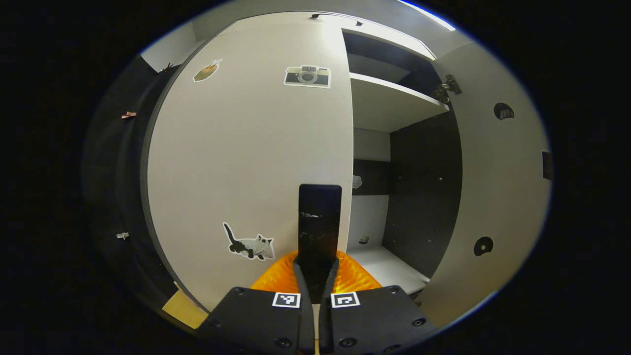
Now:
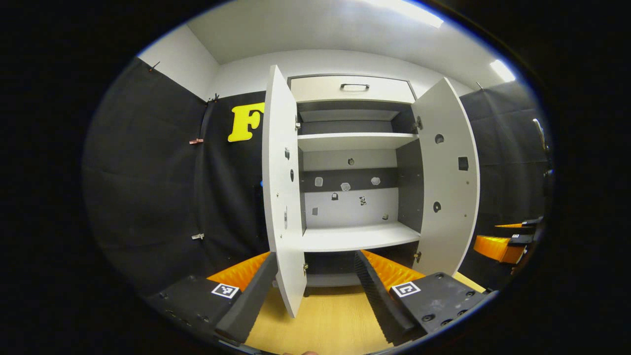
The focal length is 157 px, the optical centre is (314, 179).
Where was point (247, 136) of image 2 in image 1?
hidden
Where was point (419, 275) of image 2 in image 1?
on the gripper
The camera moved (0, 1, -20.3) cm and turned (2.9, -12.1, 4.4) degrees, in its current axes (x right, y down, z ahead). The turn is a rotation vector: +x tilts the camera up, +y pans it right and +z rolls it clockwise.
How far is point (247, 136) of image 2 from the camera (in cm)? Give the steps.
Match in image 1: hidden, so can't triangulate
Depth by eye ≈ 77.7 cm
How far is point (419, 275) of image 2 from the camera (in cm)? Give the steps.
Match in image 1: it moves with the camera, so can't triangulate
Depth by eye ≈ 7.5 cm
